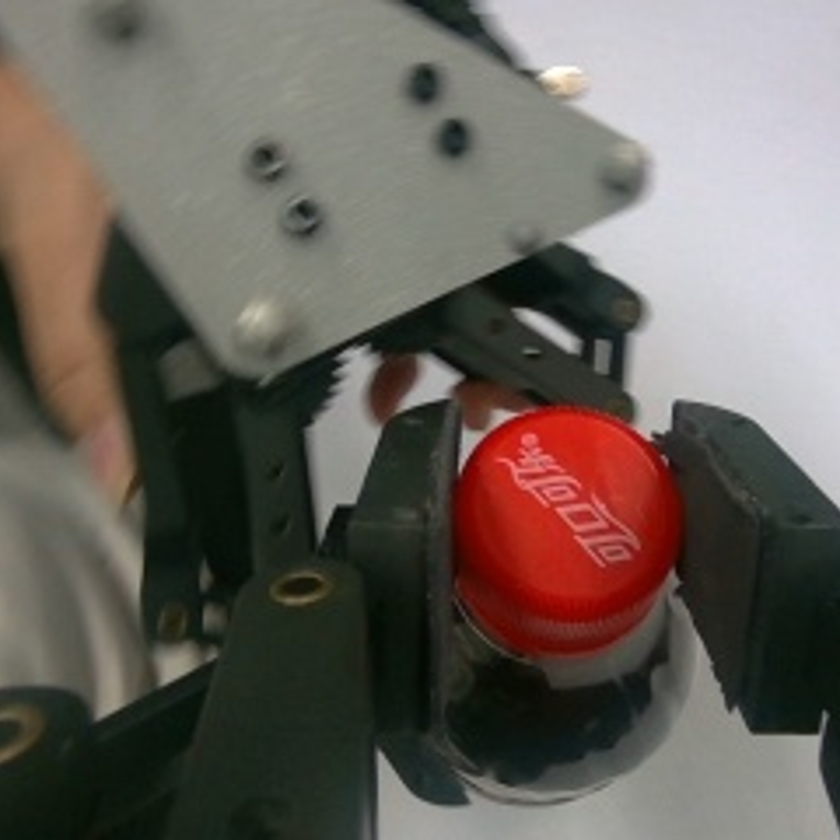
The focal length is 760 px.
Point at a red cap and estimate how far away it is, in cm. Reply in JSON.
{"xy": [565, 526], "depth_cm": 8.9}
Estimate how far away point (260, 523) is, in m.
0.14
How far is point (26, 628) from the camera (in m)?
0.27
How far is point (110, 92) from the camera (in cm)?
8.3
